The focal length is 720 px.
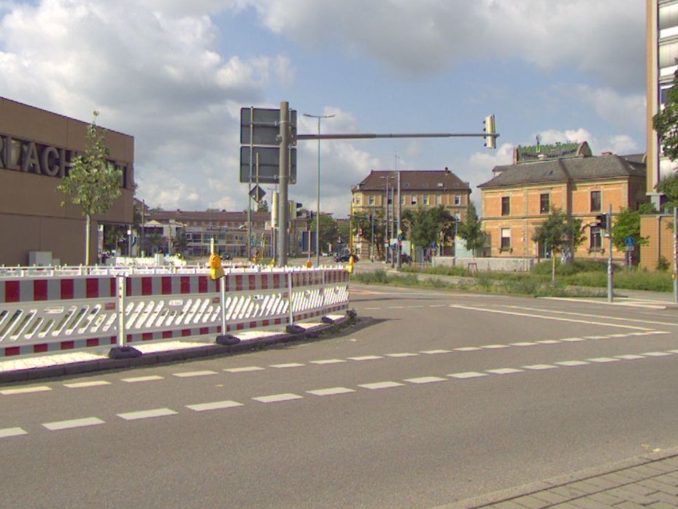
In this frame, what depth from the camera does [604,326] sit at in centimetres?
1486

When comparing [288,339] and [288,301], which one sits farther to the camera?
[288,301]

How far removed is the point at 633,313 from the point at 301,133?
10674 millimetres

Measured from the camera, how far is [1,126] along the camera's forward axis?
27848 mm

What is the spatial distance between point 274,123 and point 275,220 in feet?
10.0

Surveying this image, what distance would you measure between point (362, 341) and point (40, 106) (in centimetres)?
2424

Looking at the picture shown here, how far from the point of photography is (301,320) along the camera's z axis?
46.0 ft

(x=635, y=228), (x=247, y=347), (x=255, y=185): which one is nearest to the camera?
(x=247, y=347)

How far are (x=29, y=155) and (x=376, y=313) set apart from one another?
64.6ft

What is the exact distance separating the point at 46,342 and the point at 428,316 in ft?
32.3

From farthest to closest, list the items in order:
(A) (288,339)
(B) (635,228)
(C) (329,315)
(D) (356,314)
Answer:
1. (B) (635,228)
2. (D) (356,314)
3. (C) (329,315)
4. (A) (288,339)

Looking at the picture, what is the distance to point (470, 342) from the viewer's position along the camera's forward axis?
11.9 meters

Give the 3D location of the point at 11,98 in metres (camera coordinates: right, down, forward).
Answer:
(-13.88, -6.35, 28.53)

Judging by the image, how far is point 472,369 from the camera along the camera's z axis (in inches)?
356

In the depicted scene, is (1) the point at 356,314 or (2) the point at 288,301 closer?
(2) the point at 288,301

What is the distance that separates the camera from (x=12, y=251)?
1131 inches

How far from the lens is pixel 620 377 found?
8901 mm

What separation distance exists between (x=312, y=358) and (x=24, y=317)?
822 centimetres

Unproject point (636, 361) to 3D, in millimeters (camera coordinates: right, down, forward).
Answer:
(3810, 1333, 10385)

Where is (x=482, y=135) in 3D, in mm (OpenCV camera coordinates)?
(4975, -4110, 26992)

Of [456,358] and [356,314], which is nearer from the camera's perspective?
[456,358]

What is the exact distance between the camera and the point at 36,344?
8331 millimetres

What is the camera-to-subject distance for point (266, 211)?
23347 mm
